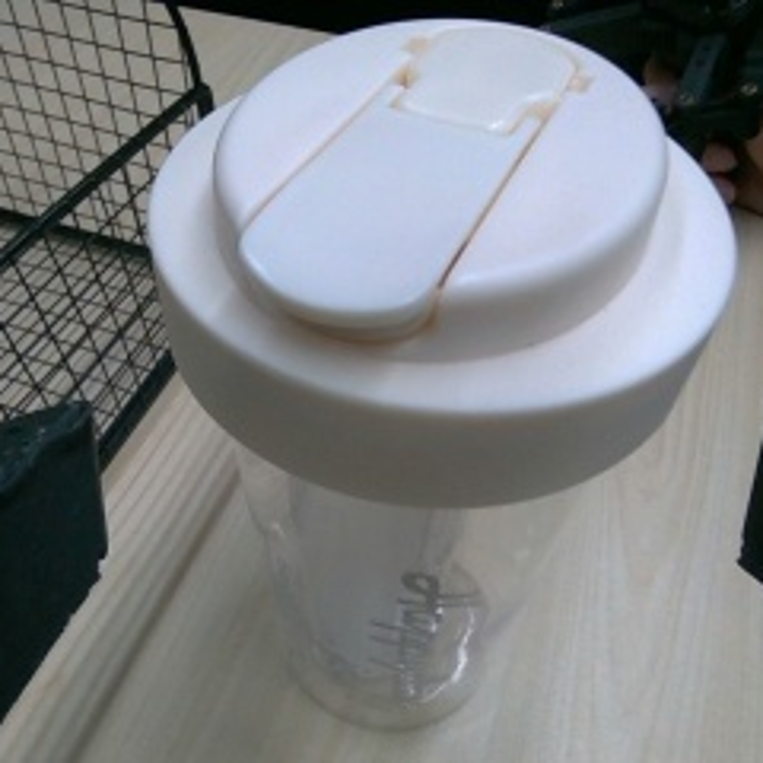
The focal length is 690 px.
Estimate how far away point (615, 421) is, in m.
0.084
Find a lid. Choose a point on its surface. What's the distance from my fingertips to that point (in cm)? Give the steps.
Where the fingertips would meet: pixel (421, 427), depth ≈ 11.4 cm
Lid: pixel (443, 249), depth ≈ 7.8 cm
Forward = object depth - fingertip depth = 7.8 - 11.4 = -3.6 cm
Right of the fingertips ≈ 0.0 cm
Down from the fingertips ≈ -2.2 cm
Straight-line distance = √(forward² + right² + down²) = √((-3.6)² + 0.0² + (-2.2)²) = 4.2 cm
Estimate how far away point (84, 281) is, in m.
0.333
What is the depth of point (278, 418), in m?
0.085
